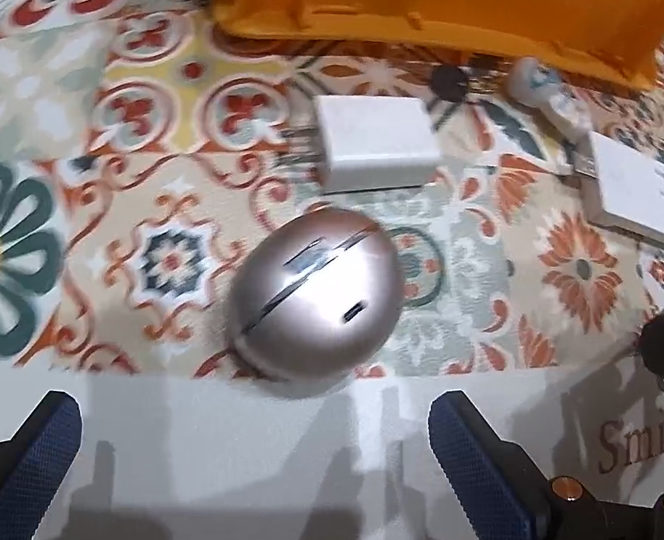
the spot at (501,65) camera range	228 millimetres
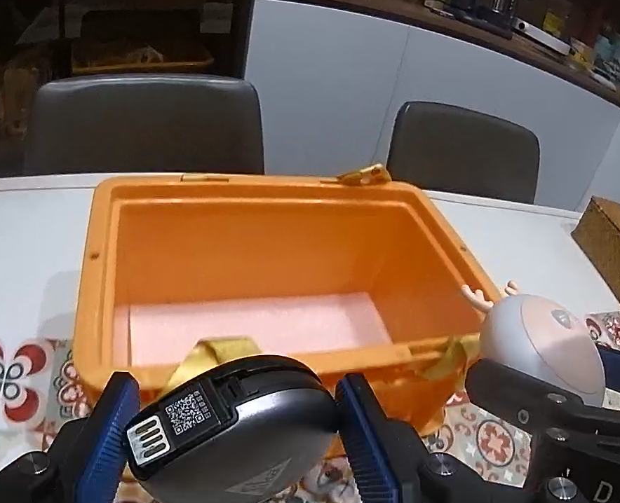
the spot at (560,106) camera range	1281 millimetres
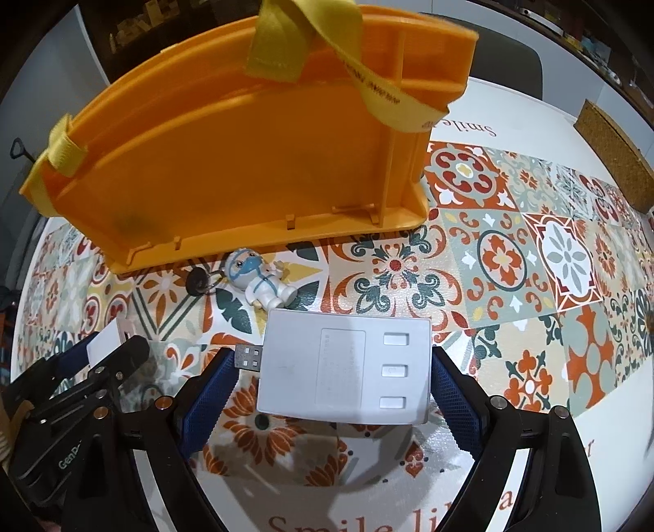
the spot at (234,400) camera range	142 millimetres
